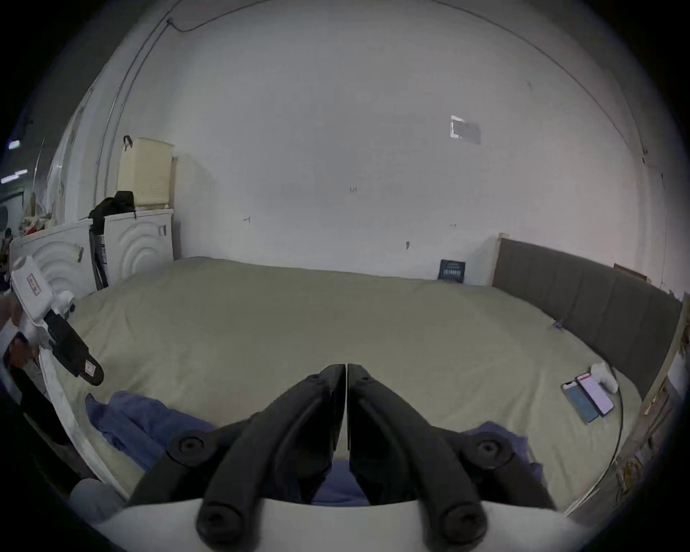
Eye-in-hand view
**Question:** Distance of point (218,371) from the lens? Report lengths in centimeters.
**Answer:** 31.7

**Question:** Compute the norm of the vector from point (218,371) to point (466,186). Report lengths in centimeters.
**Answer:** 139.2

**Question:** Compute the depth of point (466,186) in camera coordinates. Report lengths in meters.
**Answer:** 1.008

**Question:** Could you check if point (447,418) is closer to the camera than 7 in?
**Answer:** No.

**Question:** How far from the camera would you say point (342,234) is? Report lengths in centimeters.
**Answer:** 113.0

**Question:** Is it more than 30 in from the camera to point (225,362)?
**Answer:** No.

